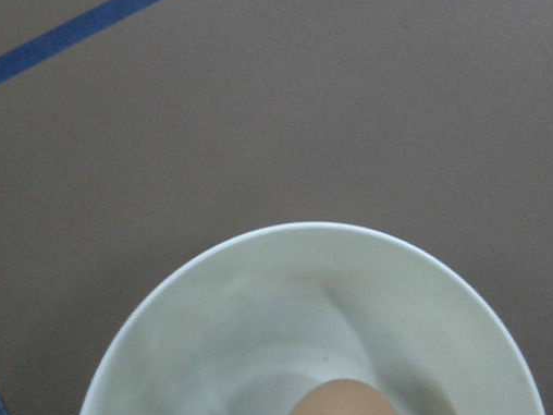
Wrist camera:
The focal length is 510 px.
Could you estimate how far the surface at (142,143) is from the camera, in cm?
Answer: ~18.8 cm
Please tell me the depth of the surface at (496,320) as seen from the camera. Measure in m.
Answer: ~0.138 m
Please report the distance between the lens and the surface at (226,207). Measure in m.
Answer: ~0.185 m
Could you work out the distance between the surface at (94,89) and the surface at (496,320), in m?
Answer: ~0.158 m
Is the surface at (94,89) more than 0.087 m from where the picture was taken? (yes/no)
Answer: yes
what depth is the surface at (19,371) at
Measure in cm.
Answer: ~16.6 cm
